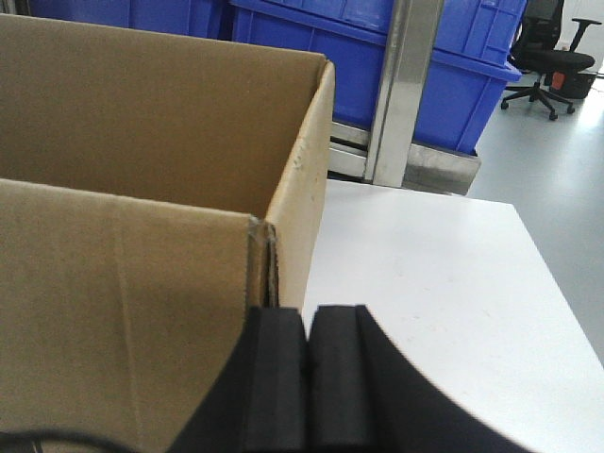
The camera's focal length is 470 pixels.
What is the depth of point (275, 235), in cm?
15.5
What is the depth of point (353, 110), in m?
0.786
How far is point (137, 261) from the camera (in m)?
0.155
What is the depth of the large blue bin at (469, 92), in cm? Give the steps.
Real span ≈ 15.2 cm
Edges: (457, 150), (476, 60)
Span in pixels = √((476 − 457)² + (150 − 60)²) = 92 px
Depth = focal length × real span / span in pixels = 470 × 15.2 / 92 = 77.7 cm
